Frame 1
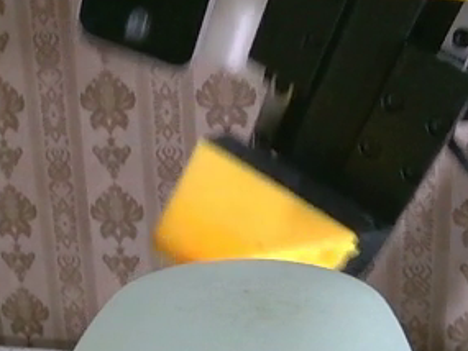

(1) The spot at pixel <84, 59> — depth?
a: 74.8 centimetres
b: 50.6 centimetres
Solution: a: 74.8 centimetres
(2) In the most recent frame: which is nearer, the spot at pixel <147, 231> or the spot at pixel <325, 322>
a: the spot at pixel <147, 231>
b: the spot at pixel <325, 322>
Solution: b: the spot at pixel <325, 322>
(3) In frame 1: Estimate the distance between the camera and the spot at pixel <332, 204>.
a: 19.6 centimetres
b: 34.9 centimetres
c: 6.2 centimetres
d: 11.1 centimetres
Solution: a: 19.6 centimetres
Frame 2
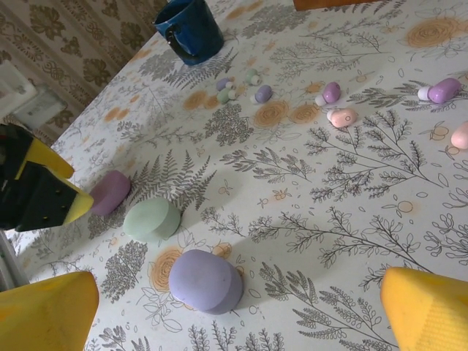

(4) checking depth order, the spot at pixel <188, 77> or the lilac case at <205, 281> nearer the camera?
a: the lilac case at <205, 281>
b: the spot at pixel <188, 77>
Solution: a: the lilac case at <205, 281>
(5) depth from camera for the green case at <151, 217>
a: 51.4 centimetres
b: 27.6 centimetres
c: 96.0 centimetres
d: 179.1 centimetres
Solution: b: 27.6 centimetres
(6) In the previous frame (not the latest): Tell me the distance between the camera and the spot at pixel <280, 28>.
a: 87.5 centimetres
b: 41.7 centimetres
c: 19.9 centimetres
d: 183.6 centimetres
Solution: c: 19.9 centimetres
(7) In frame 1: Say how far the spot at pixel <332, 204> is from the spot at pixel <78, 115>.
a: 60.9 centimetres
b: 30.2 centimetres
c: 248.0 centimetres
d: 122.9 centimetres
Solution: a: 60.9 centimetres
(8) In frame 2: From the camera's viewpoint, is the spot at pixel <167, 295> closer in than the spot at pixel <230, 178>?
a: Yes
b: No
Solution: a: Yes
